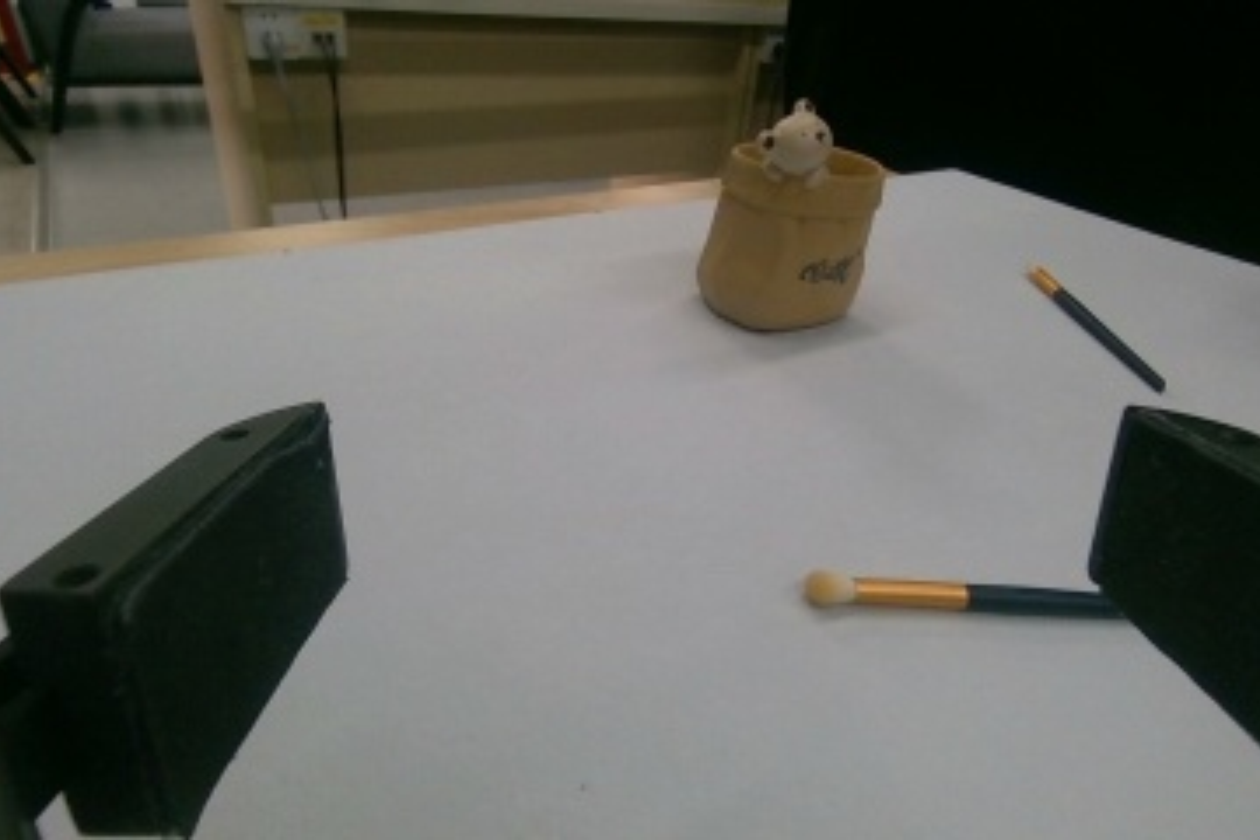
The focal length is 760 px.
**To pick up the tan pot @ (789,239), how wide is it across, in millimeters?**
73 mm

**How far is the tan pot @ (789,239) from me, looking through this camera, in millimeters?**
354 mm

